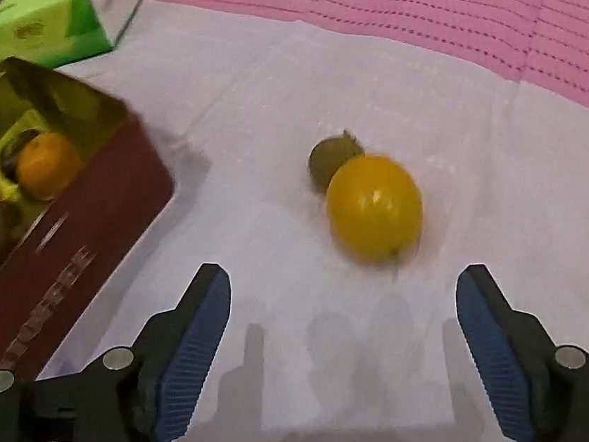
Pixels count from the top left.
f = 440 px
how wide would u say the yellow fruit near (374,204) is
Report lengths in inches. about 1.3 in
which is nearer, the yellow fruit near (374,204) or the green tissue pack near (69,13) the yellow fruit
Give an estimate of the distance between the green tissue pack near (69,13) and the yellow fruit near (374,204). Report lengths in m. about 0.272 m
